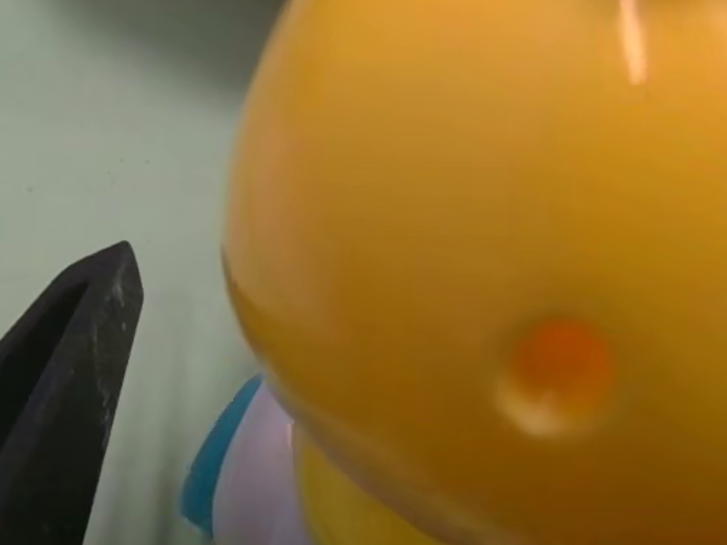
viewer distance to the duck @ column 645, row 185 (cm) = 4.4
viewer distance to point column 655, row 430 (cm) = 4.8
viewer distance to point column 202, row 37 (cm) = 17.2
